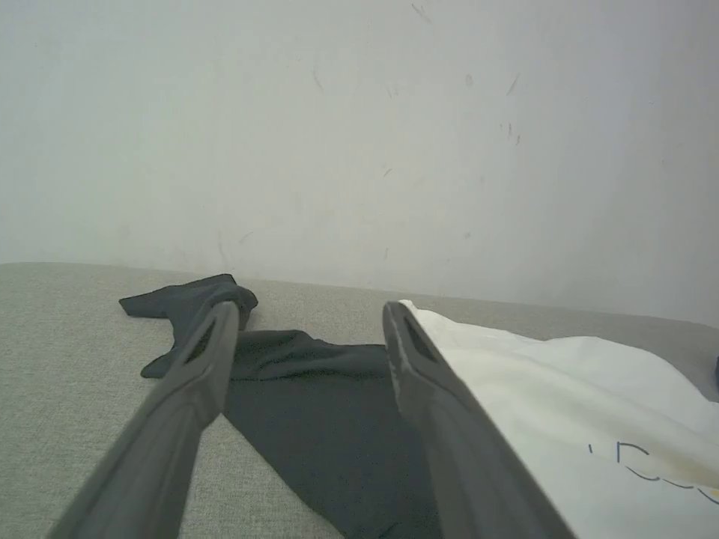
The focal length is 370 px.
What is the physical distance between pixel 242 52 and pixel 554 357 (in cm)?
49.1

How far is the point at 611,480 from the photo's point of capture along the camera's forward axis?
238 mm

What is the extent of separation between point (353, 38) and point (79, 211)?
1.503 feet

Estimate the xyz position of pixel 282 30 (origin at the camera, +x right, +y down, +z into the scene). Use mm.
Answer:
(-95, -297, 441)

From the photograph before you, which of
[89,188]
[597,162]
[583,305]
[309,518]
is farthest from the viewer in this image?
[583,305]

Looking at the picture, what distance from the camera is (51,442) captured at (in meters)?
0.197

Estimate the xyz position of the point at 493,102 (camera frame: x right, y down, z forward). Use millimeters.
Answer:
(186, -232, 527)

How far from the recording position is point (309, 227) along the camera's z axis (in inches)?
22.59

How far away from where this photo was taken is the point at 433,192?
0.577 m

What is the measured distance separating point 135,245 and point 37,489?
0.436m

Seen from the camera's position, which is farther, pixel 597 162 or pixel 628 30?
pixel 597 162

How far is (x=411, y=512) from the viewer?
0.202 metres

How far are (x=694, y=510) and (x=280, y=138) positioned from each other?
52.6 cm

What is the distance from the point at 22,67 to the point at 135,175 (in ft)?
0.605

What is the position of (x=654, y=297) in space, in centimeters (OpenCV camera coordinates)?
(56.9, 5.4, 75.7)

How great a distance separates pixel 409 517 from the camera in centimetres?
19.9

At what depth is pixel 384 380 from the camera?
0.941 feet

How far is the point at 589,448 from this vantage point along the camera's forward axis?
0.841 ft

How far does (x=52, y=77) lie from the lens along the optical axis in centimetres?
41.8

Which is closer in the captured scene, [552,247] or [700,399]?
[700,399]

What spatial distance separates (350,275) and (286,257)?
11.1 cm

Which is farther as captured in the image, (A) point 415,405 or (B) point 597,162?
(B) point 597,162

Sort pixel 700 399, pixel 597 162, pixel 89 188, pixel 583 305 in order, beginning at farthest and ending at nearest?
pixel 583 305 → pixel 597 162 → pixel 89 188 → pixel 700 399
